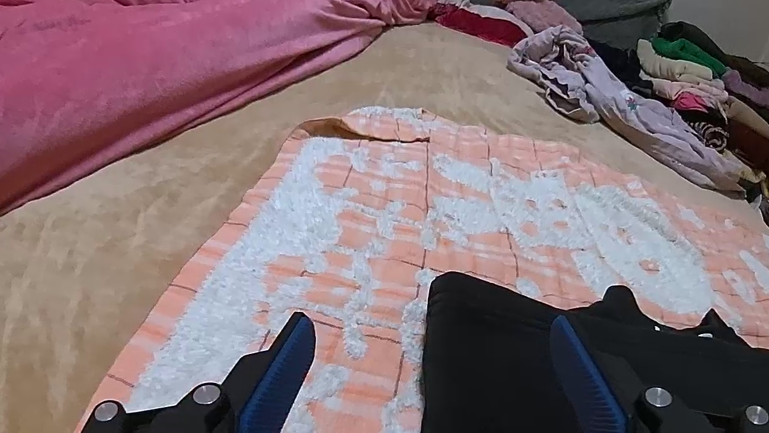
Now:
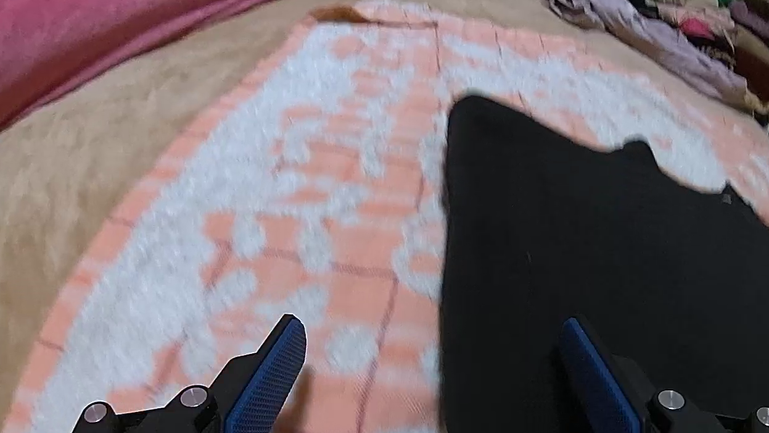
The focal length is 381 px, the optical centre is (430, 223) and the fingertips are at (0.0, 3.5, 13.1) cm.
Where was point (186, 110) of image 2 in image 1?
[173, 248]
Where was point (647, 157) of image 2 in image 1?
[629, 308]
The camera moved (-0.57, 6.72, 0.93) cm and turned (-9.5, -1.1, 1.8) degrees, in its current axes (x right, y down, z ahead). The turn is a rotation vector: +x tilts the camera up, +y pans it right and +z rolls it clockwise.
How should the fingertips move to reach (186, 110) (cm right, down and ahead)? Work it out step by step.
Match in image 1: (173, 248)
Lens distortion: too large to triangulate
Depth: about 22.2 cm
Right of the camera: about -17.4 cm
Down from the camera: about -8.1 cm
Offset = (right, down, depth) - fingertips = (-17.4, -8.1, 22.2) - (0.0, 3.5, 13.1) = (-17.4, -11.6, 9.1) cm
Between the fingers? no
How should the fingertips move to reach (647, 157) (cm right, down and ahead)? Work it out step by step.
Match in image 1: (629, 308)
Lens distortion: too large to triangulate
Depth: about 25.1 cm
Right of the camera: about 16.3 cm
Down from the camera: about -5.0 cm
Offset = (right, down, depth) - fingertips = (16.3, -5.0, 25.1) - (0.0, 3.5, 13.1) = (16.3, -8.5, 12.0) cm
Between the fingers? no
